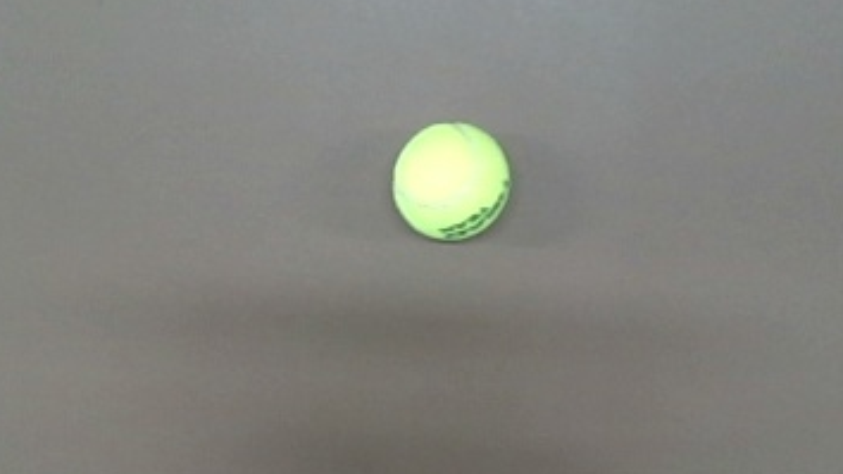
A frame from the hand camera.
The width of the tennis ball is sixty-four millimetres.
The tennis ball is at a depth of five hundred four millimetres.
